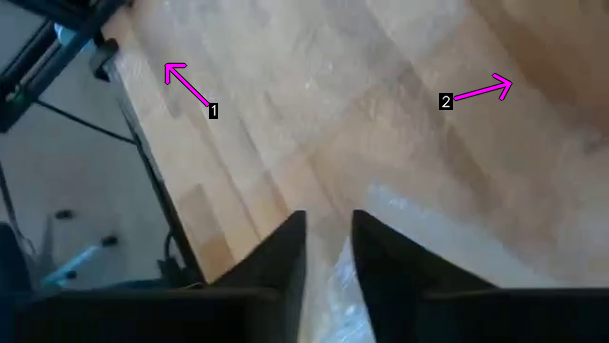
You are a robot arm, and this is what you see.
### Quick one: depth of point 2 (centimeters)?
about 25.9 centimetres

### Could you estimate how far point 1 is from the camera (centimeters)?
about 40.9 centimetres

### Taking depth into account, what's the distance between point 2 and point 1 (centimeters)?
about 39.1 centimetres

